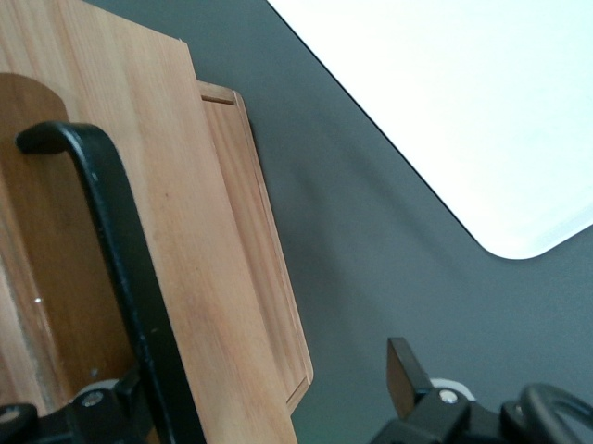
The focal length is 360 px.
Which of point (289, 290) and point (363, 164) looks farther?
point (289, 290)

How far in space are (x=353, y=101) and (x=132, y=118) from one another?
0.221 metres

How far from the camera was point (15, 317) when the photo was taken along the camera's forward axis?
11.8 centimetres

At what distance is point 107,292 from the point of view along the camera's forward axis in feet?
0.475

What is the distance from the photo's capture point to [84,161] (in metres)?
0.110

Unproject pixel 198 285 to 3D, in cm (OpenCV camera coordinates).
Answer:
(-5.4, 3.3, 18.8)

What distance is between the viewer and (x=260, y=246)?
14.51 inches

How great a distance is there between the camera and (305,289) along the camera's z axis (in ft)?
1.327

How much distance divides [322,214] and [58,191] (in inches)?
10.50

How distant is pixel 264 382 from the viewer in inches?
8.46

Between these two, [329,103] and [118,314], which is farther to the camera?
[329,103]

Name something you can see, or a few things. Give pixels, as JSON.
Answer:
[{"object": "dark wire handle", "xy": [120, 259]}]

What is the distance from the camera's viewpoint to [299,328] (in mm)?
408

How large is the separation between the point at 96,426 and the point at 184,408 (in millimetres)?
41

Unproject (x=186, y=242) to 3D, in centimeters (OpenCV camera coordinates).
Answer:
(-6.0, 1.1, 18.9)

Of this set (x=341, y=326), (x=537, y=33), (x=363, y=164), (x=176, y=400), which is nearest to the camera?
(x=176, y=400)

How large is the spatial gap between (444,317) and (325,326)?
12.8cm

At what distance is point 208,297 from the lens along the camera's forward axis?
0.192 meters
